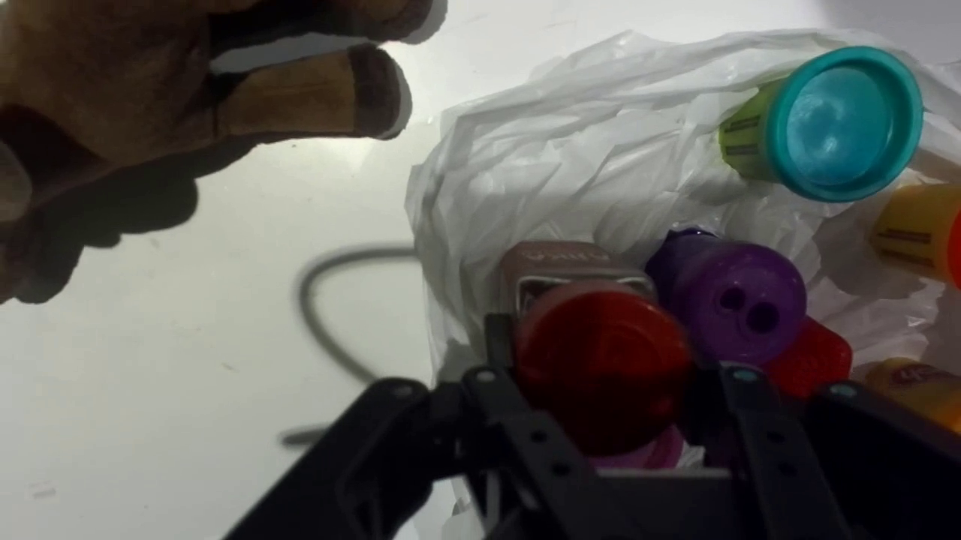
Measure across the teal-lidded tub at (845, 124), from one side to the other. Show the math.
Physical size: about 5.0 cm
Opposite edges: (794, 71), (862, 199)
Apparent size = sqrt((862 - 794)^2 + (199 - 71)^2) = 145 px
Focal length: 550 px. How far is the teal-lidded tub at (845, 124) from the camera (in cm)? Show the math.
Distance = focal length * physical size / apparent size = 550 * 5.0 / 145 = 19.0 cm
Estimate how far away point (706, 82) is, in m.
0.197
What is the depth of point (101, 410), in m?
0.248
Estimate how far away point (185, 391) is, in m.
0.248
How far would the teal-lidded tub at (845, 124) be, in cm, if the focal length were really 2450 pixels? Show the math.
Distance = focal length * physical size / apparent size = 2450 * 5.0 / 145 = 84.5 cm
